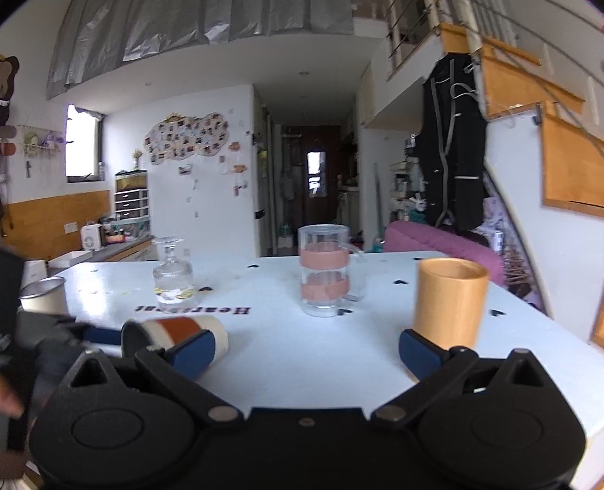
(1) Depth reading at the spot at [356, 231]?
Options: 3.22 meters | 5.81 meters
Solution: 3.22 meters
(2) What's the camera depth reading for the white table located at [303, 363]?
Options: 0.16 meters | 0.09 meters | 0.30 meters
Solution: 0.30 meters
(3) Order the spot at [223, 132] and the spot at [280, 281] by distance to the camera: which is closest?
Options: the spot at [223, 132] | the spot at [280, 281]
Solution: the spot at [280, 281]
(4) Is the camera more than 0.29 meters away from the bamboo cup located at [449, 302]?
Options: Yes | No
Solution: No
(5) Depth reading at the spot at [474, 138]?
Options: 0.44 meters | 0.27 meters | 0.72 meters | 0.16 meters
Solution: 0.72 meters
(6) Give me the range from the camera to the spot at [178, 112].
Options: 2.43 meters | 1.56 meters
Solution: 2.43 meters
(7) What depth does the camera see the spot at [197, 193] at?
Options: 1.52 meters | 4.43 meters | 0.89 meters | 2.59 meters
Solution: 2.59 meters
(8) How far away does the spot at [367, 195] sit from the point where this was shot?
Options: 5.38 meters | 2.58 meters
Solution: 2.58 meters
